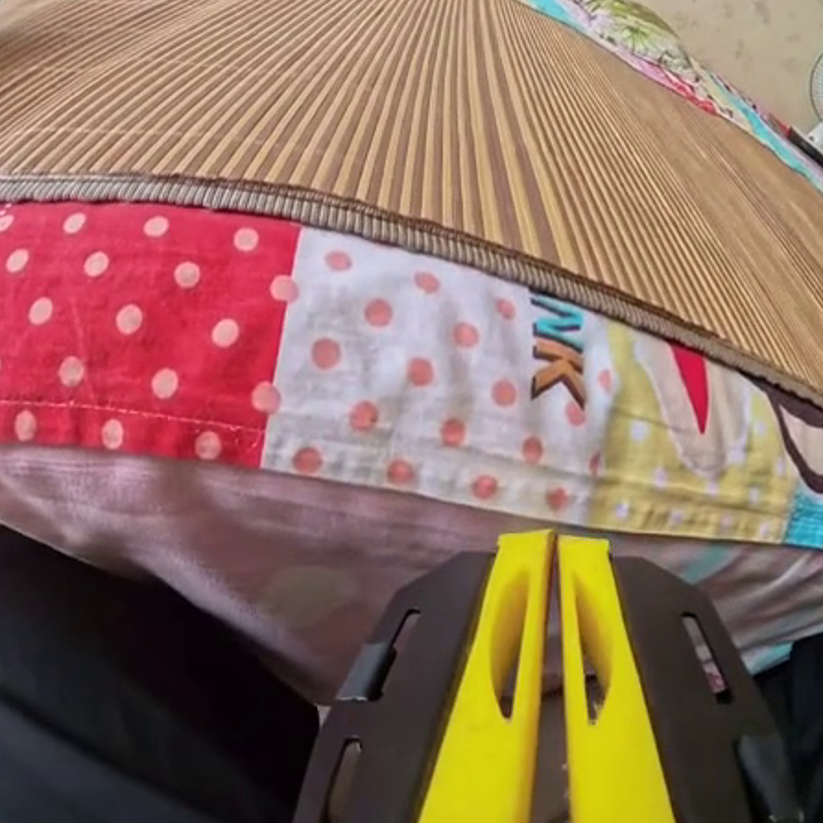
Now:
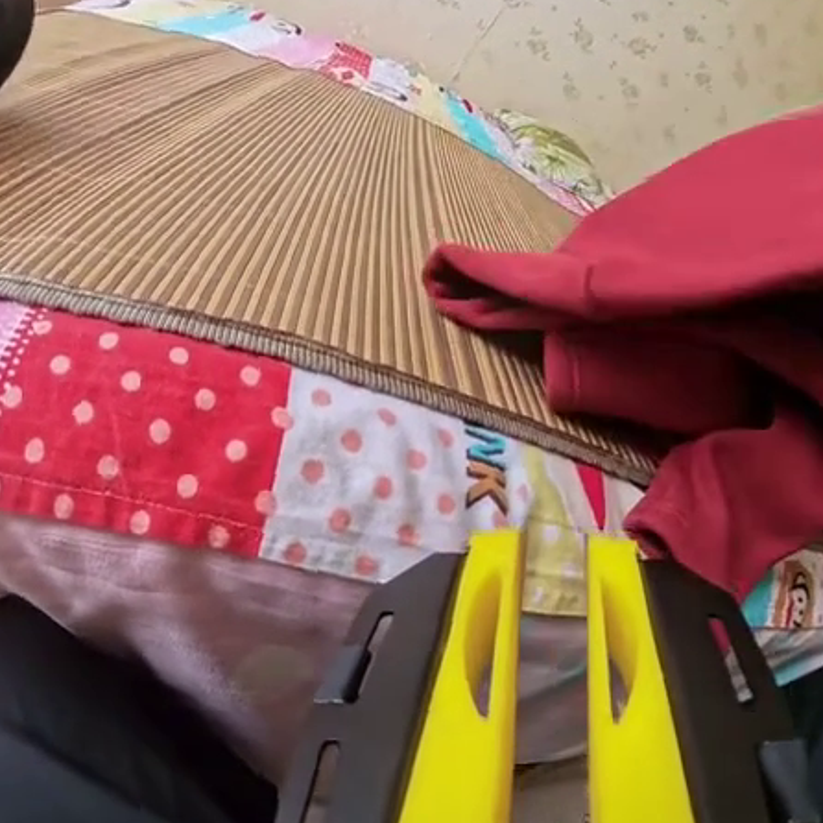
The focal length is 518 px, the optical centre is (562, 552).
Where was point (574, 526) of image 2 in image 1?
[669, 424]
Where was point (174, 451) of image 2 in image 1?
[148, 342]
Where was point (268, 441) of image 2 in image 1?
[267, 319]
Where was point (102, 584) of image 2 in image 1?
[85, 509]
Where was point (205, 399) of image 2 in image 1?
[187, 274]
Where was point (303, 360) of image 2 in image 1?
[316, 218]
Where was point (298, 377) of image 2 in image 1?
[308, 238]
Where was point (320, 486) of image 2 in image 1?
[336, 373]
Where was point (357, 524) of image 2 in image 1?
[386, 421]
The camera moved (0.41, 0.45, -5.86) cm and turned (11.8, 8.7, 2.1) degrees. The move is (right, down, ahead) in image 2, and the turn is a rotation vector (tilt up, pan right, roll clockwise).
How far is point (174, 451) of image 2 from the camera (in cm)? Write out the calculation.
Match in image 1: (148, 342)
Lens distortion: too large to triangulate
Depth ≈ 17.6 cm
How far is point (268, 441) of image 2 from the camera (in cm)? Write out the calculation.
Match in image 1: (267, 319)
Lens distortion: too large to triangulate
Depth ≈ 20.3 cm
